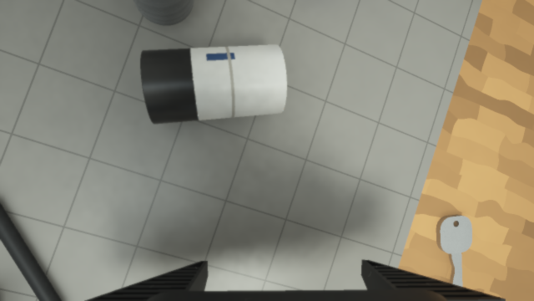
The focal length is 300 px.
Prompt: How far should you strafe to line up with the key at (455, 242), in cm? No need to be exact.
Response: right: 11cm

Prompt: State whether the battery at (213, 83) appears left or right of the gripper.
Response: left

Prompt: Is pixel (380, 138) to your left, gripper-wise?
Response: no

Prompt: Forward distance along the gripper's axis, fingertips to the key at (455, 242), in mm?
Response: 37mm

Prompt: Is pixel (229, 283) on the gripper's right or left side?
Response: left

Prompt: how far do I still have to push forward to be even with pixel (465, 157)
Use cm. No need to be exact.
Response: 5cm

